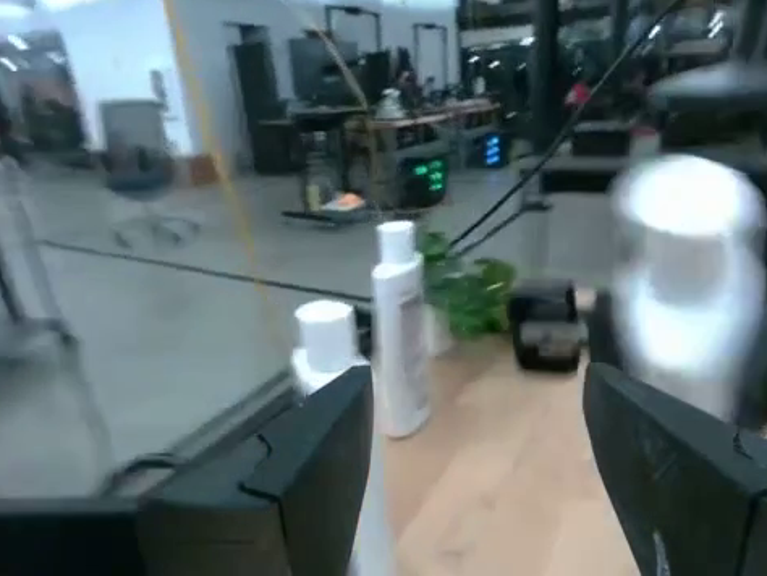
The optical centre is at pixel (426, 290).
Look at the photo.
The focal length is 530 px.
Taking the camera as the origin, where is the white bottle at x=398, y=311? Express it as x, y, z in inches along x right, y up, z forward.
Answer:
-0.9, -0.6, 16.3
